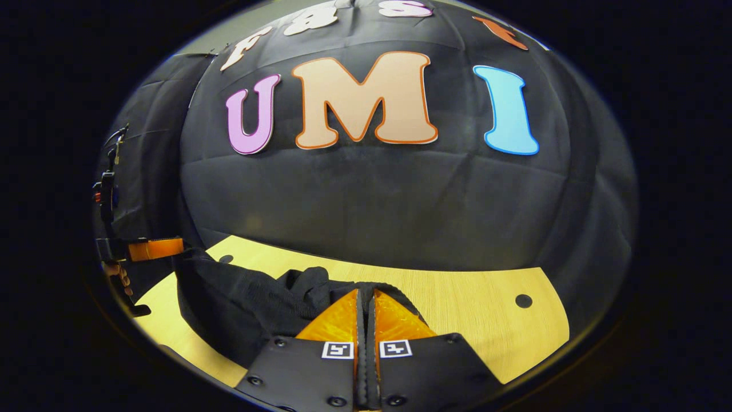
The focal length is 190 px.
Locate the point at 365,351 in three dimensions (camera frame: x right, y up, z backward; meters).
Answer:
(0.002, -0.066, -0.067)

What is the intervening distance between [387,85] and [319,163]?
0.27 meters

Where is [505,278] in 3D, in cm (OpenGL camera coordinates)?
(36.7, -15.8, -35.5)

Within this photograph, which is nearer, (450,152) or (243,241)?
(450,152)

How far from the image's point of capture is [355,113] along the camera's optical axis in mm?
363

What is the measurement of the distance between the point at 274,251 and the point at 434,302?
18.20 inches

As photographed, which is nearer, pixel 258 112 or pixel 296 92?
pixel 296 92

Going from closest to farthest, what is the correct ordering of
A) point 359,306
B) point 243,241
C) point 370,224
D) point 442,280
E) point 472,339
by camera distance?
point 359,306 → point 472,339 → point 442,280 → point 370,224 → point 243,241

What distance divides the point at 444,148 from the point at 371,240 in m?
0.31

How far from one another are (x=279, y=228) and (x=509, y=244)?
2.202 ft

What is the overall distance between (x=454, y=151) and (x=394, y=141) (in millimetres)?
136

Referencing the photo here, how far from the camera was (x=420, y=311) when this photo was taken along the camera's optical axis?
310mm

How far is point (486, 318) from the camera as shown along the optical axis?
25.7 cm

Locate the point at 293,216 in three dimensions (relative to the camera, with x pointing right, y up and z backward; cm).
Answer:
(-19.4, 2.7, -51.9)

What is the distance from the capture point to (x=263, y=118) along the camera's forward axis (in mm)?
418

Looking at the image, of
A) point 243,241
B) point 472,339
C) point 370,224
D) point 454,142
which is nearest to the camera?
point 472,339

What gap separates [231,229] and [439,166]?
749 millimetres

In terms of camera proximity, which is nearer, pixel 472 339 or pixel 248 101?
pixel 472 339

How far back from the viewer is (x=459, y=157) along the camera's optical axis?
1.157 feet

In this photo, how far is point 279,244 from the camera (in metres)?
0.58

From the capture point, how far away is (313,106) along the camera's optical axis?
1.216 feet

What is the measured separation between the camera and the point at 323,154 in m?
0.42

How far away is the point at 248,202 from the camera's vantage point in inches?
21.54
